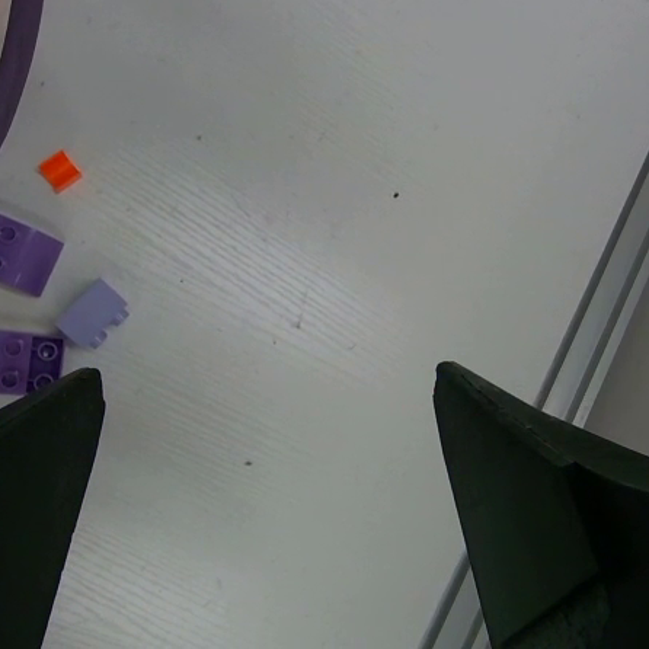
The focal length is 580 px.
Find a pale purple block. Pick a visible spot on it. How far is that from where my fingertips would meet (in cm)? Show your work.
Where the fingertips would meet: pixel (268, 378), depth ≈ 14.9 cm
Pale purple block: pixel (93, 313), depth ≈ 28.4 cm
Forward = object depth − fingertip depth = 28.4 − 14.9 = 13.5 cm
Right of the fingertips ≈ -9.1 cm
Down from the fingertips ≈ -1.4 cm
Distance = √(forward² + right² + down²) = √(13.5² + (-9.1)² + (-1.4)²) = 16.3 cm
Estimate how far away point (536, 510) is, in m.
0.088
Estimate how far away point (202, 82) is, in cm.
33.1
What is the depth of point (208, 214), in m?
0.333
